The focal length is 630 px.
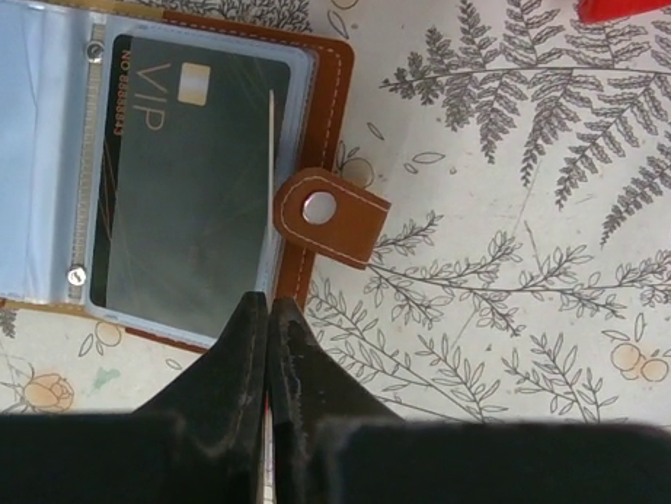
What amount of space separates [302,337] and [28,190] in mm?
117

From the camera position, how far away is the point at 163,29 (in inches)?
6.85

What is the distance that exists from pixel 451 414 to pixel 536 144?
93 millimetres

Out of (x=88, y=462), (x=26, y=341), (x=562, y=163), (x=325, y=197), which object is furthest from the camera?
(x=26, y=341)

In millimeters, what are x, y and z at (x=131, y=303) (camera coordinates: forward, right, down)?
(197, -65, 17)

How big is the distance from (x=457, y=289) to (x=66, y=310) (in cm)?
13.2

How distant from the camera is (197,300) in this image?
0.20m

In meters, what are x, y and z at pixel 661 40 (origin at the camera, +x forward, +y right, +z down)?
(0.185, 0.092, -0.060)

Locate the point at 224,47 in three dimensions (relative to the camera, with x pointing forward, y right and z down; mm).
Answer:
(174, -31, -58)

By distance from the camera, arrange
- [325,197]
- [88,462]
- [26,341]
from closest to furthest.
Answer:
1. [88,462]
2. [325,197]
3. [26,341]

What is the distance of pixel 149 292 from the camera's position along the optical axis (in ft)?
0.64

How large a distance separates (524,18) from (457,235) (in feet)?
0.22

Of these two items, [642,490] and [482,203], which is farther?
[482,203]

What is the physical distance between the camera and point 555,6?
0.598 ft

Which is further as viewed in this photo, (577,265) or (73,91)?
(577,265)

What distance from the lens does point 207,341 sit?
0.654 feet

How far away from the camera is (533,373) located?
0.706ft

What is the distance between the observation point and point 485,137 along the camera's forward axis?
19.3 cm

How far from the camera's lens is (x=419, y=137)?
0.634ft

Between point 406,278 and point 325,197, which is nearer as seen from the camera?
point 325,197

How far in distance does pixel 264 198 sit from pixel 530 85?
3.33 inches

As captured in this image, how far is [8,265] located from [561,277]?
0.17 m

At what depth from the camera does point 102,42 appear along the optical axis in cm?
17.7
